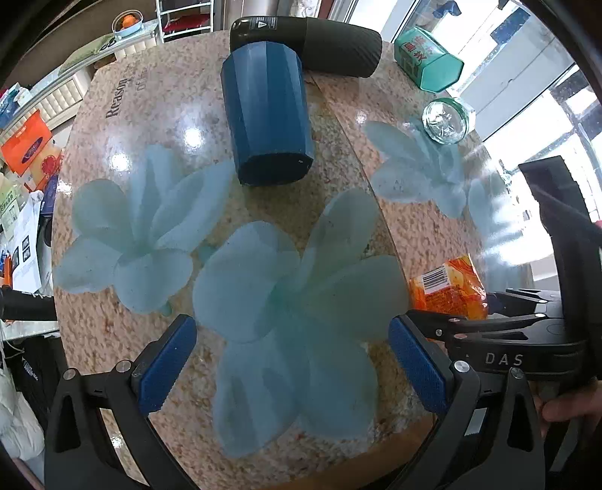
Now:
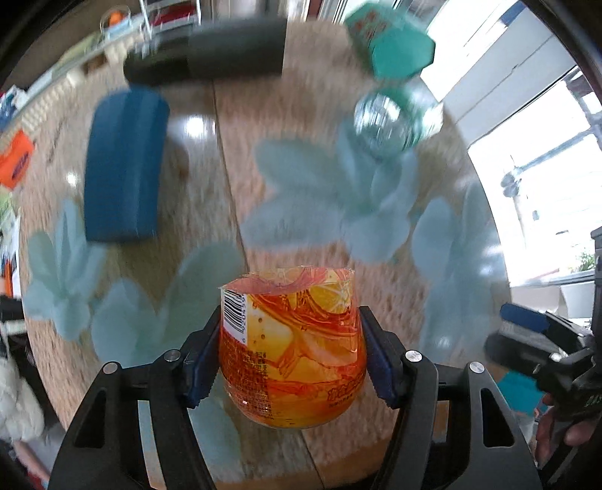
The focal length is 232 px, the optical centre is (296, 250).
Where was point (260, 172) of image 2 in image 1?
[372, 143]
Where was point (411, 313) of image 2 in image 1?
[478, 256]
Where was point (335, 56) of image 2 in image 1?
[389, 69]
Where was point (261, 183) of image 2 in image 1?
[375, 152]
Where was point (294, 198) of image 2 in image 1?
[399, 166]
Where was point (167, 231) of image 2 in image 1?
[306, 177]
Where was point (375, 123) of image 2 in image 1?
[439, 121]
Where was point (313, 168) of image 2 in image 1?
[404, 147]
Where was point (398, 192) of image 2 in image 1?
[454, 172]
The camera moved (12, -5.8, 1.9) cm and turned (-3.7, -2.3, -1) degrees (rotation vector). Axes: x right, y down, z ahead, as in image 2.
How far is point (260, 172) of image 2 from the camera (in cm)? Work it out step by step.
In image 1: (372, 143)
Lens distortion: too large to triangulate
Depth ≈ 18.4 cm
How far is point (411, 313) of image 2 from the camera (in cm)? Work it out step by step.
In image 1: (478, 256)
Lens distortion: too large to triangulate
Depth ≈ 18.3 cm
